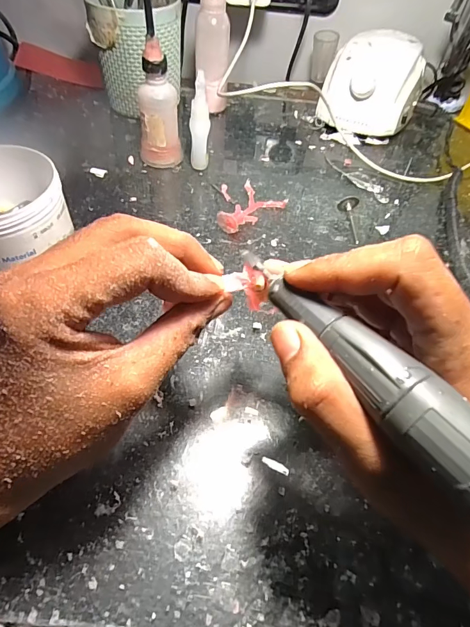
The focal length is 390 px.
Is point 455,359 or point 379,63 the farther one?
point 379,63

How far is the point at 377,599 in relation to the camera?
200mm

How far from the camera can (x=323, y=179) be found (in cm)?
42.2

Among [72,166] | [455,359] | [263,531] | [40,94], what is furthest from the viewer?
[40,94]

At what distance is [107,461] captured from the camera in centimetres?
22.6

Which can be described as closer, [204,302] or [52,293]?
[52,293]

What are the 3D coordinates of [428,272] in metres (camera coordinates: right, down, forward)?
(0.064, -0.014, 0.130)

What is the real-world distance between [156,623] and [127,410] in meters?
0.11

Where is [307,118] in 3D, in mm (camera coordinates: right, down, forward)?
(90, -244, 494)

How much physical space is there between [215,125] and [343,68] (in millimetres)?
159

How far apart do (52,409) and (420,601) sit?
20.2cm

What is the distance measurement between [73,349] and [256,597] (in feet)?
0.51

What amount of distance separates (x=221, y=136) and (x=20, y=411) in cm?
39.8

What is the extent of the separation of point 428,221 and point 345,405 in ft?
1.06

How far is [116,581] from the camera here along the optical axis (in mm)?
196

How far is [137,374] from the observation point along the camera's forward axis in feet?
0.52

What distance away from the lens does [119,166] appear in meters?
0.41

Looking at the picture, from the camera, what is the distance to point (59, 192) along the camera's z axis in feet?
0.96

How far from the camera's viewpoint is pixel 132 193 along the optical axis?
0.38 meters

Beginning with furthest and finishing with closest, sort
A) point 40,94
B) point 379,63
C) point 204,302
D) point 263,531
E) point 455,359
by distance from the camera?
1. point 40,94
2. point 379,63
3. point 263,531
4. point 204,302
5. point 455,359

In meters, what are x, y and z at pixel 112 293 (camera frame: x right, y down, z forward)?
(-0.044, -0.007, 0.143)

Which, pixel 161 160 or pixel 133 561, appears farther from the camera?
pixel 161 160

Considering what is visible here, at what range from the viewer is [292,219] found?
37.8 centimetres
